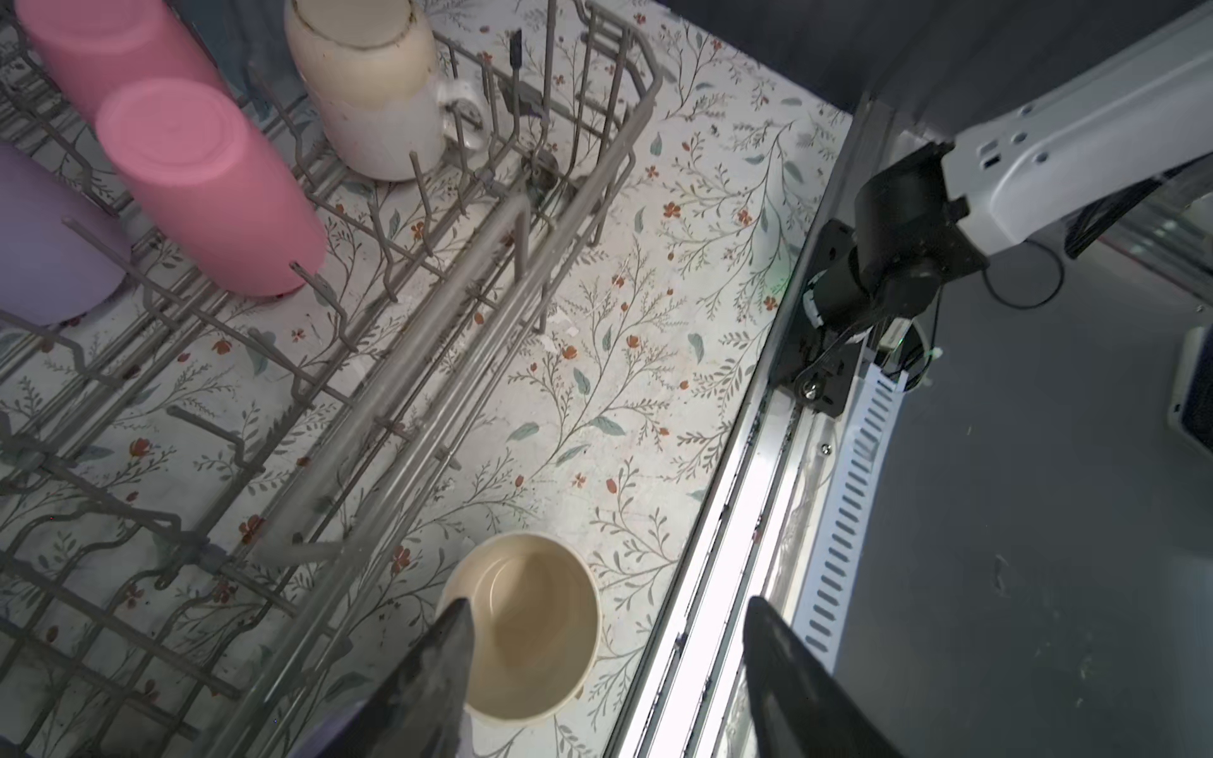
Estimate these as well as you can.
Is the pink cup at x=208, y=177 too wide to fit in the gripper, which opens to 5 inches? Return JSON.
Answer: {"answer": false}
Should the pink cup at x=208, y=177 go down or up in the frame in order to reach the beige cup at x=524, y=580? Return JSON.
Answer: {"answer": "down"}
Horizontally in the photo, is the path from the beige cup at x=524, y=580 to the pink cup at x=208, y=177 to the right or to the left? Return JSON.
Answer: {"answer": "left"}
